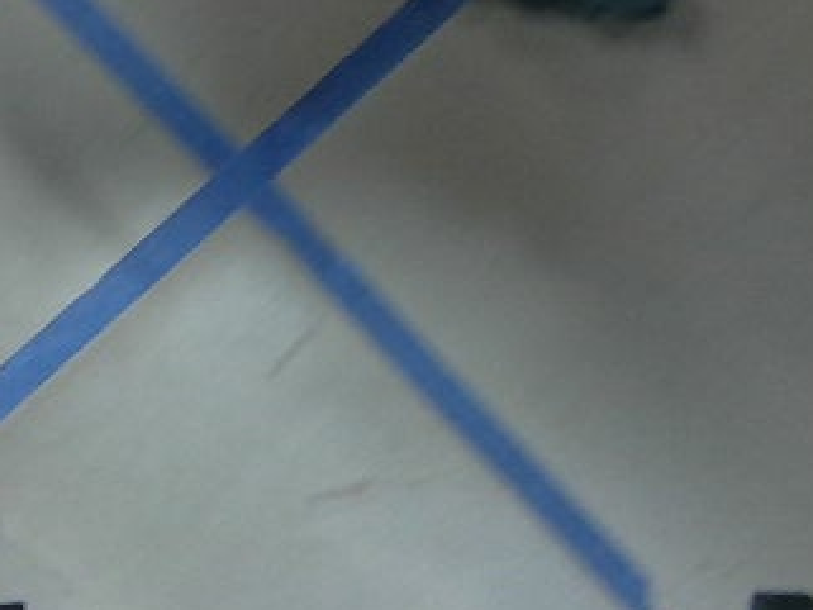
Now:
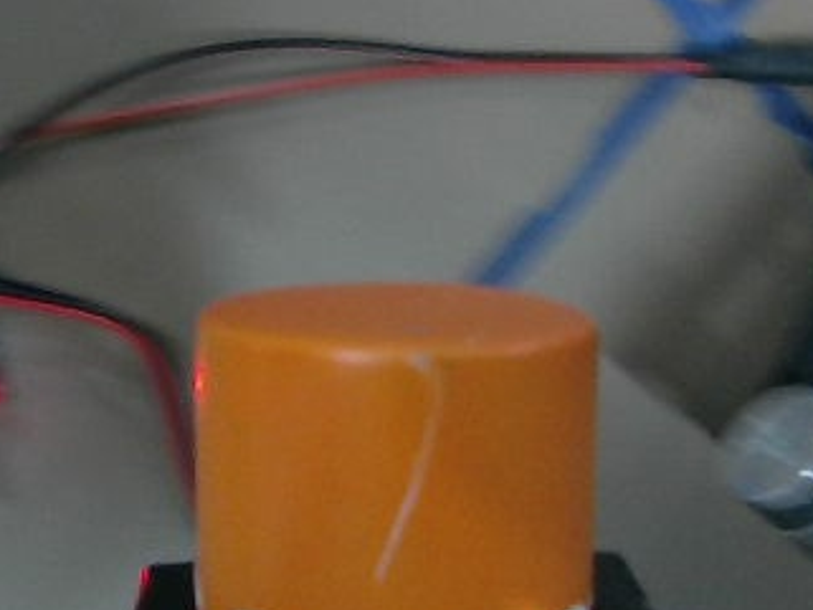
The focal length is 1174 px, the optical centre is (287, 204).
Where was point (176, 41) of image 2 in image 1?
out of view
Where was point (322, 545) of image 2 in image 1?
out of view
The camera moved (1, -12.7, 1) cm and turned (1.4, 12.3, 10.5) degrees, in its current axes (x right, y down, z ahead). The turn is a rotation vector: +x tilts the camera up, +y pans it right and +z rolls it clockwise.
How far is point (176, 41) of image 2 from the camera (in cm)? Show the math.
In image 1: out of view, so can't triangulate
Depth ≈ 26.9 cm
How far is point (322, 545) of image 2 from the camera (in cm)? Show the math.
In image 1: out of view, so can't triangulate
Depth ≈ 11.6 cm
